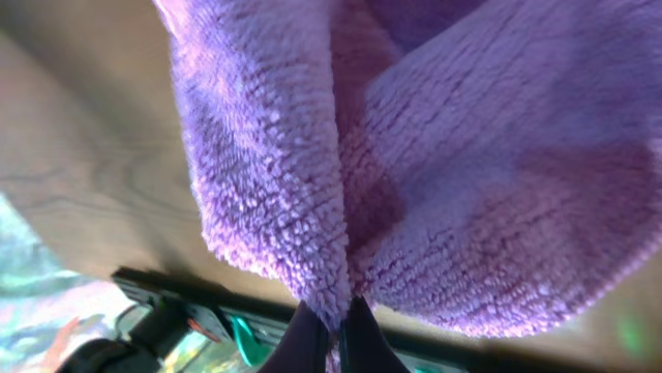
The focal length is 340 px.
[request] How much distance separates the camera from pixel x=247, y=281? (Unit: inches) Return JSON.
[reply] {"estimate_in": 15.4}
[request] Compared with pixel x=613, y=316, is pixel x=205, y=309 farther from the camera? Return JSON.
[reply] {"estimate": true}
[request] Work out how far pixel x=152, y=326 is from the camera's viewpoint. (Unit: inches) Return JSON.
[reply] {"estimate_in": 17.6}
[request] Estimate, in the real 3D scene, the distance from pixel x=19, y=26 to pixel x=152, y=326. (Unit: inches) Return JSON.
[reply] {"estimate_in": 14.6}
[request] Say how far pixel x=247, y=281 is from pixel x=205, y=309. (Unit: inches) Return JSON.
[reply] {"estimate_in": 3.4}
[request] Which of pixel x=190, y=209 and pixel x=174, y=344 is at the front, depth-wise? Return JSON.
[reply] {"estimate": "pixel x=190, y=209"}
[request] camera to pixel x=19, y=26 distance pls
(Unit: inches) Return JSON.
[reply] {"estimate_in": 13.0}
